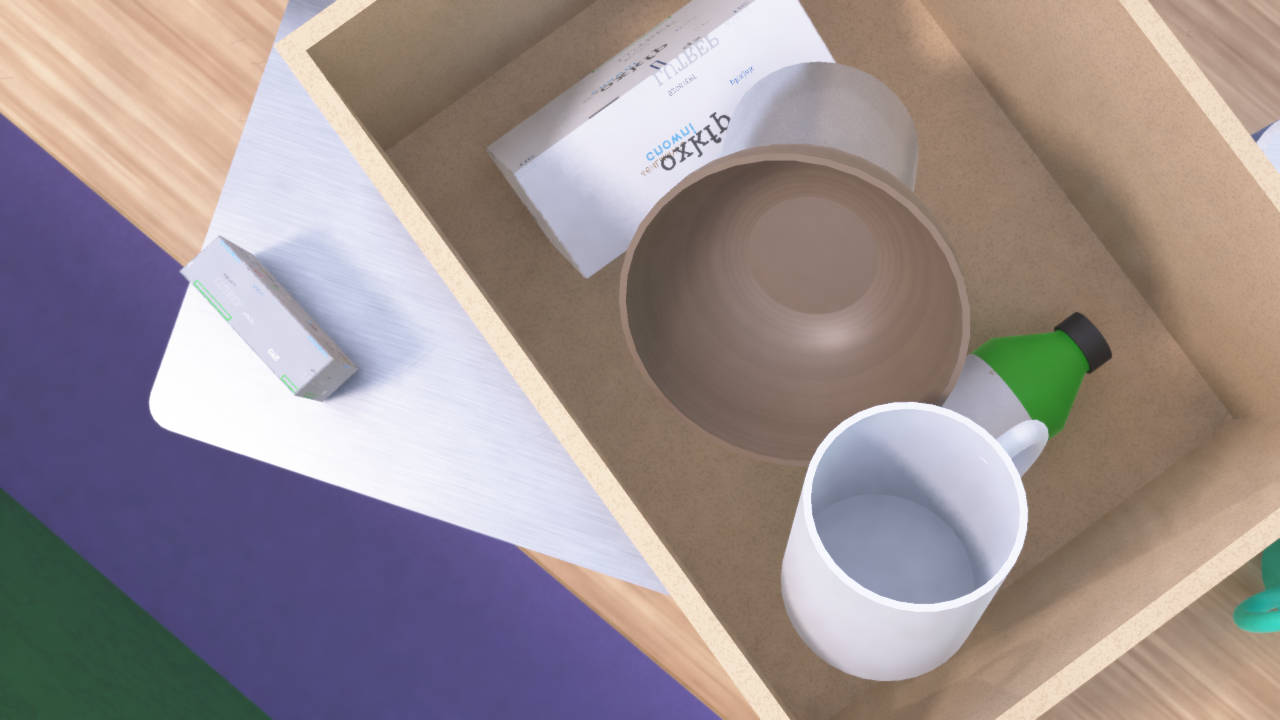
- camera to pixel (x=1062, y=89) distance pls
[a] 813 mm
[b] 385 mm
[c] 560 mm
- a
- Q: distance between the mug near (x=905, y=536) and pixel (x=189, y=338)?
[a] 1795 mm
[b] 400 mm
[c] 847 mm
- b
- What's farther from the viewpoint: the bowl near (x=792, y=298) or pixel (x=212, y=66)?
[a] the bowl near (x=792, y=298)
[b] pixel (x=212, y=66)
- b
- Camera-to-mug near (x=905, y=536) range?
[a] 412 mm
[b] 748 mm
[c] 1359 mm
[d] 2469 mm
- b
